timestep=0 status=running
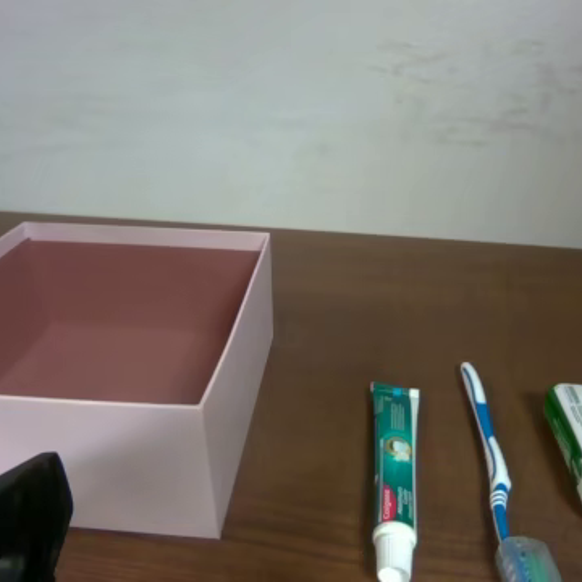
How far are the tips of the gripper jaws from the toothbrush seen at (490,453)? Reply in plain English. About 25.2 cm.
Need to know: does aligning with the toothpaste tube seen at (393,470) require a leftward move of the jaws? No
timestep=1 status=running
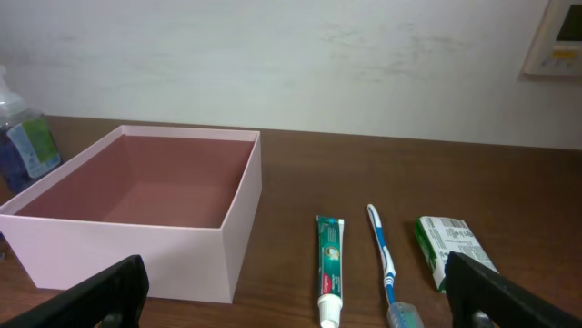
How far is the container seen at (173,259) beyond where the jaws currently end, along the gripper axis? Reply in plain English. The container seen at (173,259) is 11.9 cm ahead.
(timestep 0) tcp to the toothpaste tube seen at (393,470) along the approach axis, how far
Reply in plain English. Looks like 15.0 cm.
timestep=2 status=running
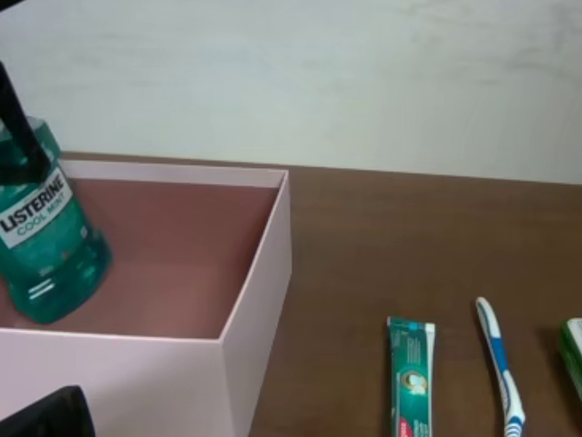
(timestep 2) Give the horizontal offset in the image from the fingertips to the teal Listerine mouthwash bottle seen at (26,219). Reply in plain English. Maybe 20.1 cm left.
